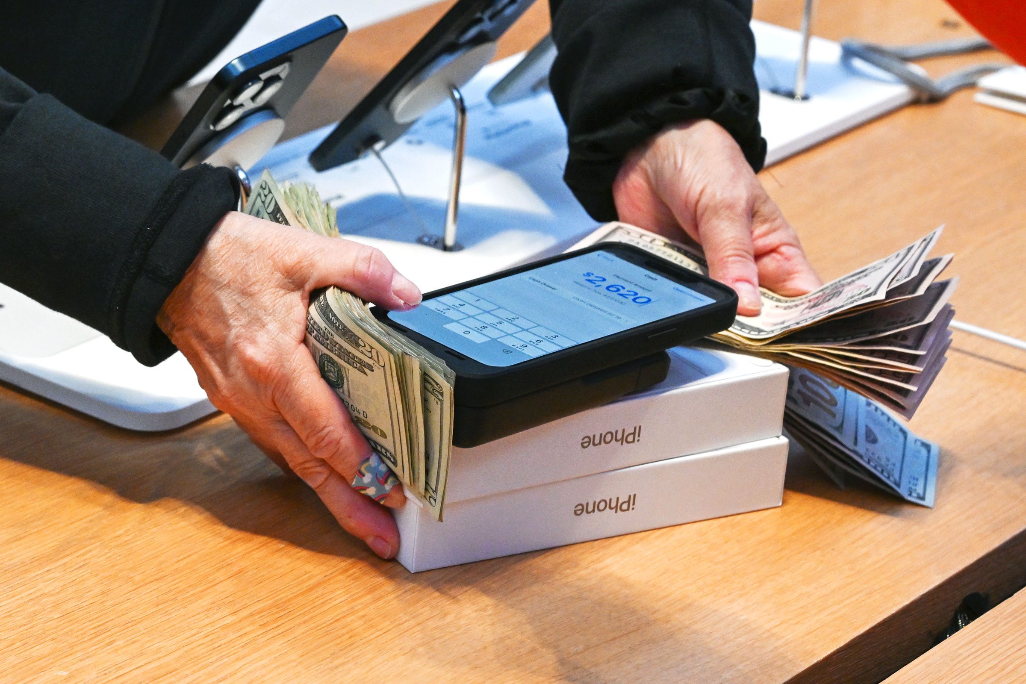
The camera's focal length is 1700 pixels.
**Longest side of the stacked iphone box located at x=614, y=467 — how long? Use a full sentence.**
The maximum extent of the stacked iphone box located at x=614, y=467 is roughly 6.6 inches.

**Compare the depth of the metal phone stand located at x=428, y=99 and the black phone case located at x=584, y=354; which is closer to the camera? Use a full sentence.**
Comparing the metal phone stand located at x=428, y=99 and the black phone case located at x=584, y=354, the smaller distance from the camera belongs to the black phone case.

**Tell me how far into the scene the white iphone box located at x=595, y=505 sits, measured from the camera. Use a full sentence.**
The distance between the camera and the white iphone box located at x=595, y=505 comes out to 28.0 inches.

**Give the true size of the white iphone box located at x=595, y=505 along its longest axis. Use a full sentence.**
At full length, the white iphone box located at x=595, y=505 measures close to 6.4 inches.

